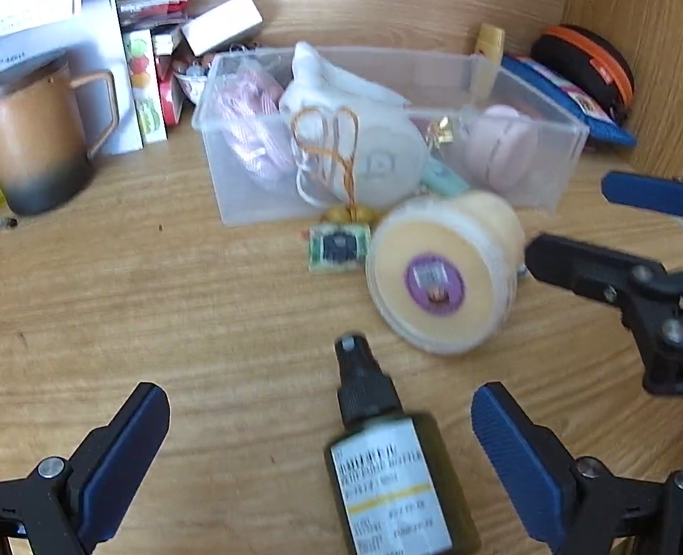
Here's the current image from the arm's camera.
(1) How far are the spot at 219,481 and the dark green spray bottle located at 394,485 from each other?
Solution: 7 cm
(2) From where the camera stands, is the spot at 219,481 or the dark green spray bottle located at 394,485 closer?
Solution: The dark green spray bottle located at 394,485
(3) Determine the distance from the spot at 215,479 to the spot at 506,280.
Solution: 14 cm
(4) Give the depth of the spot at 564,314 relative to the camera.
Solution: 20 cm
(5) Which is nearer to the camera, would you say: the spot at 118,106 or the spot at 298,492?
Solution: The spot at 298,492
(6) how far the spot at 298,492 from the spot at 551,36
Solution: 55 cm
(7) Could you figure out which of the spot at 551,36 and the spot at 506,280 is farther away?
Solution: The spot at 551,36
